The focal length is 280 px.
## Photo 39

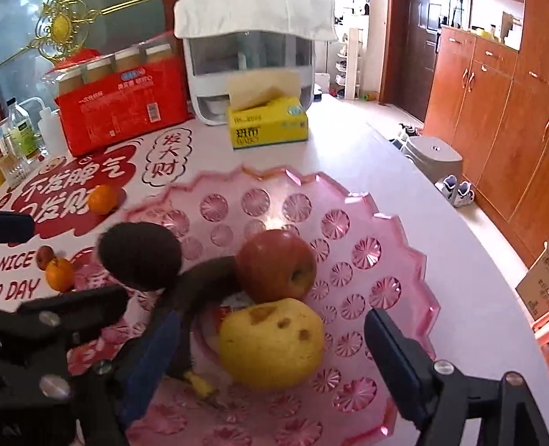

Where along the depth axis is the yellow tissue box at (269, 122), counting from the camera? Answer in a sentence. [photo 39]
Looking through the camera, the yellow tissue box at (269, 122) is about 0.434 m away.
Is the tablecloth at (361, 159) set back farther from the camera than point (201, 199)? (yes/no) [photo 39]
Yes
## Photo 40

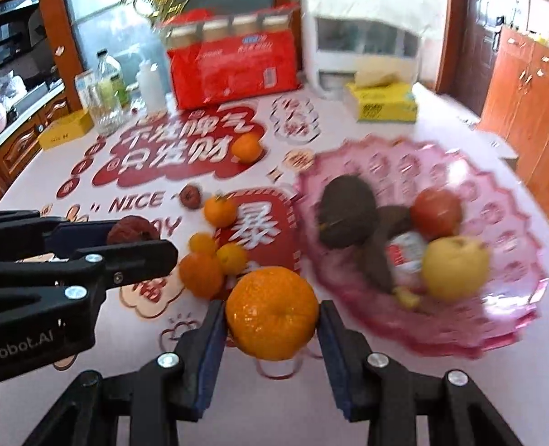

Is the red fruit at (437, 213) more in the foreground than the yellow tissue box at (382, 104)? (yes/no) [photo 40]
Yes
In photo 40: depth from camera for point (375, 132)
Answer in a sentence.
Point (375, 132) sits 0.458 m from the camera.
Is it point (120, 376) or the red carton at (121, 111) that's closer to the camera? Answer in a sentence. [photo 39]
Of point (120, 376) and the red carton at (121, 111), nearest the camera position is point (120, 376).
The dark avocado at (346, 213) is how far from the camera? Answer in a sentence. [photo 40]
The scene depth at the dark avocado at (346, 213) is 0.218 m.
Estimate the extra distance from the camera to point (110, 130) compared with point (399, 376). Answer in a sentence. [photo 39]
The depth gap between point (399, 376) and the farther point (110, 130) is 0.426 m.
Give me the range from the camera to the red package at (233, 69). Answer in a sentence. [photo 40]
Relative to the camera, the red package at (233, 69) sits at a depth of 0.528 m.
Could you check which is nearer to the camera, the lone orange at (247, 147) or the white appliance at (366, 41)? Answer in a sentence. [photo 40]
Out of the lone orange at (247, 147) and the white appliance at (366, 41), closest to the camera is the lone orange.
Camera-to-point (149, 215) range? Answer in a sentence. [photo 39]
The estimated depth of point (149, 215) from the camera is 0.250 m.
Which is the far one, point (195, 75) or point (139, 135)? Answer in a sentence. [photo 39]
Of point (195, 75) and point (139, 135), the one sitting further away is point (139, 135).
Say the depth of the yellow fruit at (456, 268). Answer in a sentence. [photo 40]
Measured from the camera, the yellow fruit at (456, 268) is 0.194 m away.
